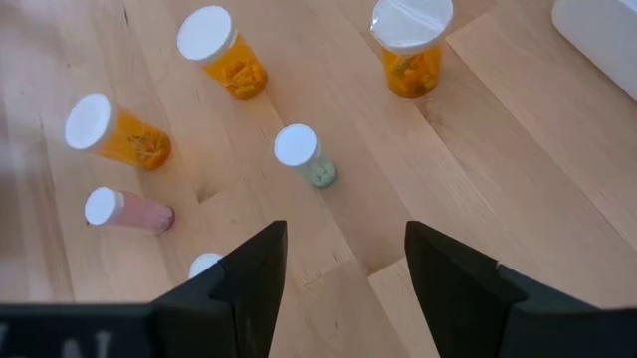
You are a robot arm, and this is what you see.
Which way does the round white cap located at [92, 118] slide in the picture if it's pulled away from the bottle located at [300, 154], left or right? left
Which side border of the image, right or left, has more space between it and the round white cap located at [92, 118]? right
